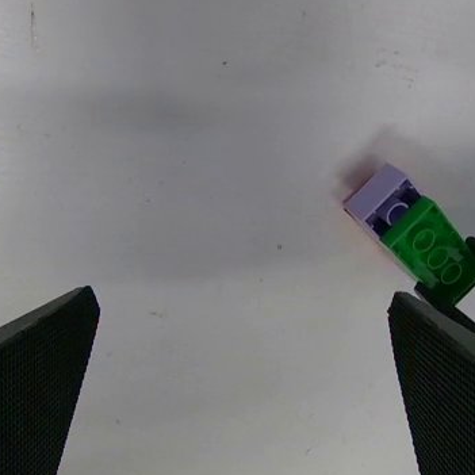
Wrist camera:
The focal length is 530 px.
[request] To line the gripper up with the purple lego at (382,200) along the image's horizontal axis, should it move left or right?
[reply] right
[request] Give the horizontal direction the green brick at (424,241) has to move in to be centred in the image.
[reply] left
